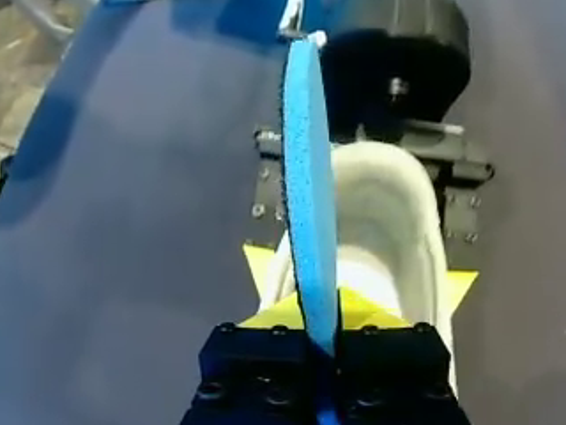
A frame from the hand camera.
The distance between the camera and point 36,257 comes out to 25 centimetres.
From the viewpoint of this photo, point 533,149 is 24 centimetres away.
Seen from the camera, point 221,346 lies at a depth of 9 centimetres.
